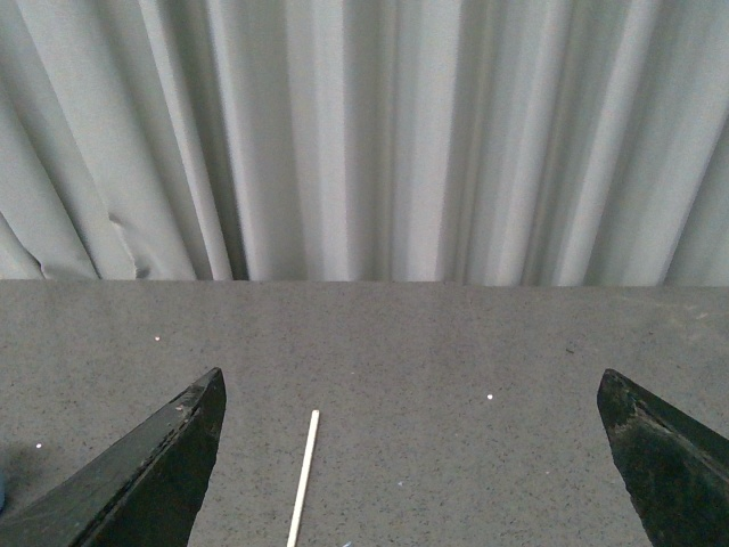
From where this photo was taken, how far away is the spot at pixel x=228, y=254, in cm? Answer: ~71.6 centimetres.
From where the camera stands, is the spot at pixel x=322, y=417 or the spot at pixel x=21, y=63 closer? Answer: The spot at pixel x=322, y=417.
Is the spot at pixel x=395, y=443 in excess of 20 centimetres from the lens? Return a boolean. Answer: True
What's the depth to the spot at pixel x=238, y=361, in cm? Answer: ~53.4 centimetres.
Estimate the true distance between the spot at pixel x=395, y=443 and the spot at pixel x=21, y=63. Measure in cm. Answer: ~62.7 centimetres.
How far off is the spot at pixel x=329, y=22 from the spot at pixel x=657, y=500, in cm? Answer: ~56.6 centimetres.
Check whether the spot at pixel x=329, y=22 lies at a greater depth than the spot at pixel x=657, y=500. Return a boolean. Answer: True
